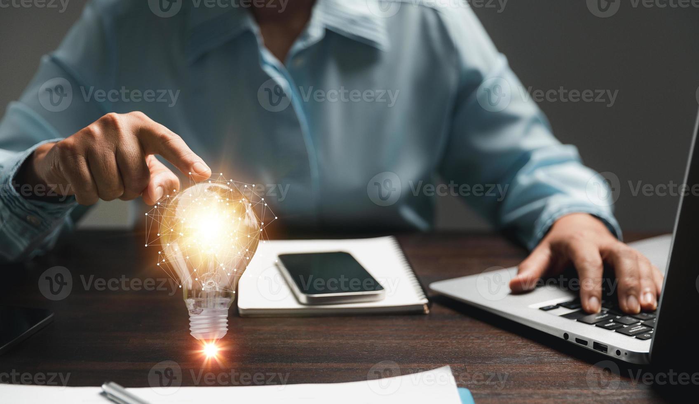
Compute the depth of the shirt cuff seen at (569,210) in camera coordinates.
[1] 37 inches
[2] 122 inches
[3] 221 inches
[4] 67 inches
1
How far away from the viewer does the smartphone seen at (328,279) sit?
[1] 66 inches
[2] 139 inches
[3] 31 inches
3
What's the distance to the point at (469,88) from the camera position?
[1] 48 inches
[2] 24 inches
1
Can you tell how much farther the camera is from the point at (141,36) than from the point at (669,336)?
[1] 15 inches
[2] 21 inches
2
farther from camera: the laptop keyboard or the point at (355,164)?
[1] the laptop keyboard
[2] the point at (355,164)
2
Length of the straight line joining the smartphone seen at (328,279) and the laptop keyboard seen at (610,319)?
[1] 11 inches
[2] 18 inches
1
